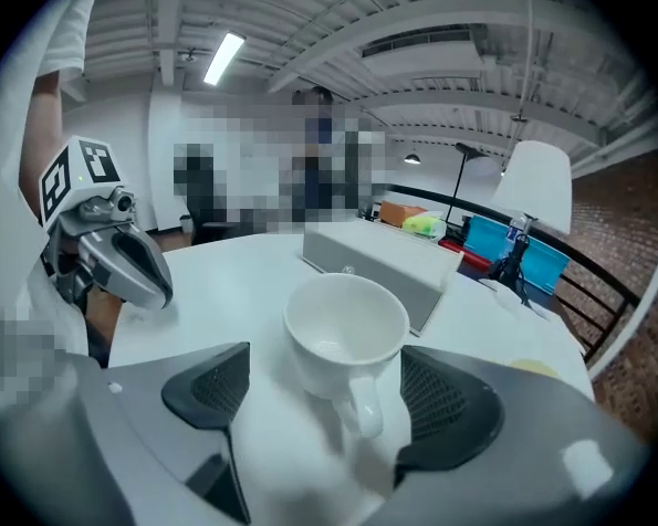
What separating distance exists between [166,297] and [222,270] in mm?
148

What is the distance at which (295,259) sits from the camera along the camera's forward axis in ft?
1.075

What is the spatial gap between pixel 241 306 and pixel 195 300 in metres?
0.072

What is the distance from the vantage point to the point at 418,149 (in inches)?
184.43

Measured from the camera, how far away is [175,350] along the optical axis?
11.9 cm

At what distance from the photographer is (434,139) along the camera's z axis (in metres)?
4.039

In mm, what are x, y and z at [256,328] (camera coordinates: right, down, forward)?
(-80, 73, 168)

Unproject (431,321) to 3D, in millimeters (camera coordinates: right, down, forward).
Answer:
(145, 80, 208)

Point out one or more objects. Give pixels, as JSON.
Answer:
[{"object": "white cup", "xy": [347, 330]}]

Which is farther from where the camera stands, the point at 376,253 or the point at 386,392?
the point at 376,253

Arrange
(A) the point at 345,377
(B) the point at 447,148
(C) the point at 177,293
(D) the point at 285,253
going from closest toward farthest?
(A) the point at 345,377 < (C) the point at 177,293 < (D) the point at 285,253 < (B) the point at 447,148

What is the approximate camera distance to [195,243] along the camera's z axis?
1.003 m

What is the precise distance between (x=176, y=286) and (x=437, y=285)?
1.161ft

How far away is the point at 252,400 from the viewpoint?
0.102m

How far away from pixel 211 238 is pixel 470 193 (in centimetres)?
617.6

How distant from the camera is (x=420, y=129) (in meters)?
3.890

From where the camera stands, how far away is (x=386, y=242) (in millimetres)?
254

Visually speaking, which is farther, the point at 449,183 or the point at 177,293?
the point at 449,183
